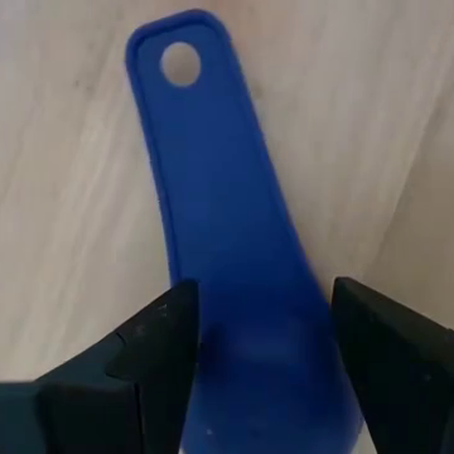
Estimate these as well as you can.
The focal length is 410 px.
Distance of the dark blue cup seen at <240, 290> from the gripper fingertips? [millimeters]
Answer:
8
